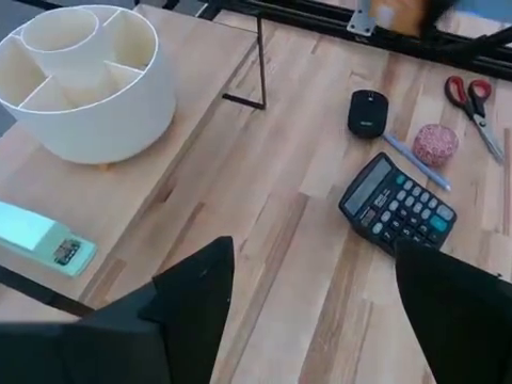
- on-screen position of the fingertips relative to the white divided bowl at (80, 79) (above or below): below
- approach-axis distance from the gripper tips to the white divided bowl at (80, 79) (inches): 9
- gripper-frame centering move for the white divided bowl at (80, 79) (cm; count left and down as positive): (19, -5)
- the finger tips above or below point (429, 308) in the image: above
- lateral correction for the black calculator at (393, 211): right
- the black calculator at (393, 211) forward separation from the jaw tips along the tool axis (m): 0.34
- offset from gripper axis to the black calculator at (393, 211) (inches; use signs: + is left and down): (-5, 5)
